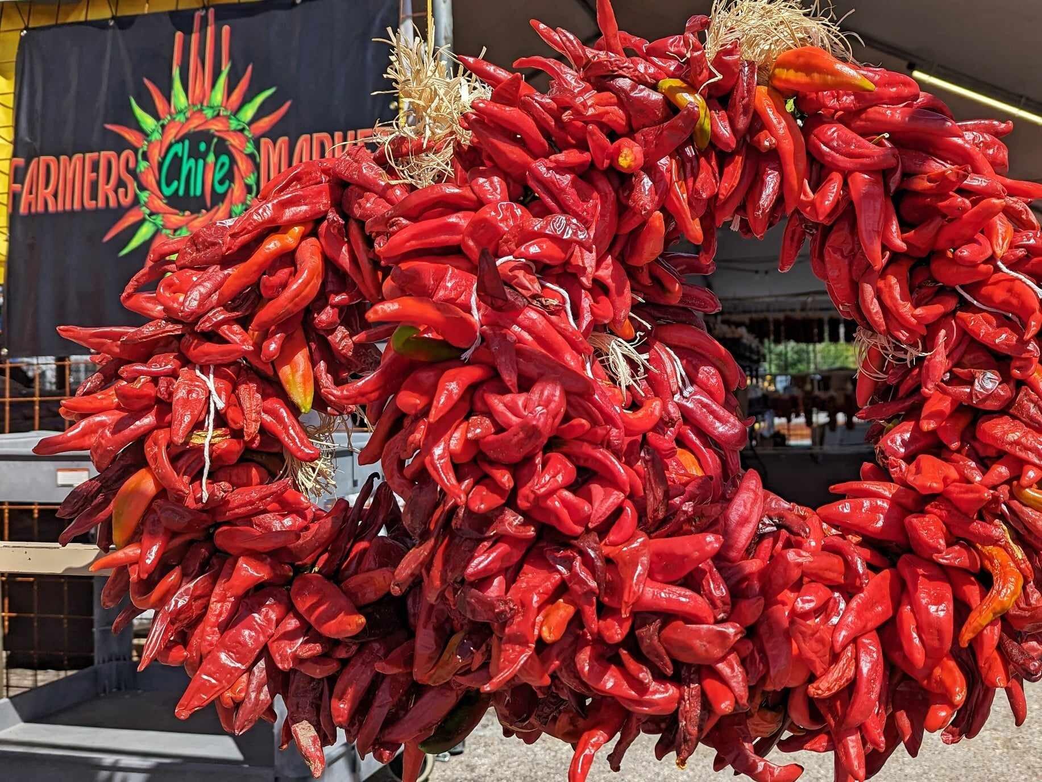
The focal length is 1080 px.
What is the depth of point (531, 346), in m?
0.611
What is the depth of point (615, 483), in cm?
62.3
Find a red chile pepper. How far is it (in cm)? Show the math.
Position in the image: (235, 649)
Edges: (179, 719), (283, 589)
Span in the image = √((283 - 179)² + (719 - 589)²) = 166 px
Physical span ≈ 10.6 cm
Distance = focal length · physical span / span in the image = 1080 · 10.6 / 166 = 69.0 cm
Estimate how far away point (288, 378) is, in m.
0.726
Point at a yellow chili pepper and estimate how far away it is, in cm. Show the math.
Position in the image: (996, 594)
Edges: (964, 648), (1008, 554)
Span in the image = √((1008 - 964)² + (648 - 554)²) = 104 px
Physical span ≈ 6.2 cm
Distance = focal length · physical span / span in the image = 1080 · 6.2 / 104 = 64.4 cm
